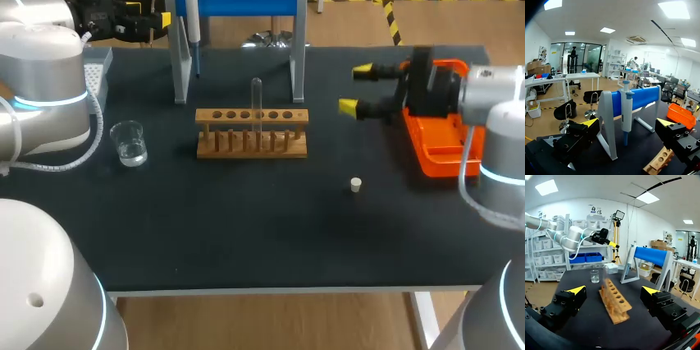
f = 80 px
Measured point to point, the spot at pixel (677, 69) and the pipette near (626, 109) are 5.52 m apart.
Relative to the camera, the pipette near (626, 109) sits at a depth of 0.19 m.
Looking through the camera, the spot at pixel (618, 71) is about 4.85 m away.
The spot at pixel (654, 108) appears at a camera distance of 0.61 m.
Depth-wise, of the spot at pixel (620, 69) and the spot at pixel (639, 87), the nearer is the spot at pixel (639, 87).
The segment joining the spot at pixel (620, 69) and the spot at pixel (596, 40) has a length of 3.25 m.
Subtracting the depth of the spot at pixel (587, 81) from that of the spot at pixel (596, 40) gives 1.12 m.
From the viewpoint of this photo, the spot at pixel (677, 69) is 3.60 m away.
